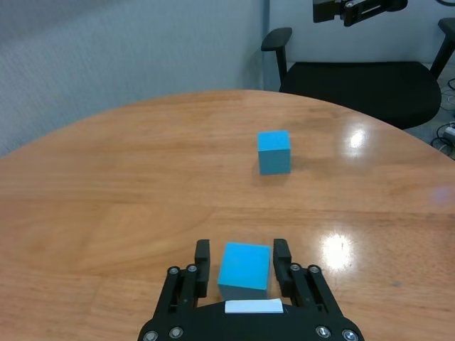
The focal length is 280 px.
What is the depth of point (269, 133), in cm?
27.4
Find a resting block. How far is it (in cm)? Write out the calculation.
Position in the image: (244, 273)
Edges: (220, 271), (268, 274)
Size in pixels = √((268 − 220)² + (274 − 271)²) = 48 px
Physical size ≈ 3.0 cm
Depth = focal length × physical size / size in pixels = 280 × 3.0 / 48 = 17.5 cm
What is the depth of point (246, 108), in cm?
37.7
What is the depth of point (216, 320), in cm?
10.0
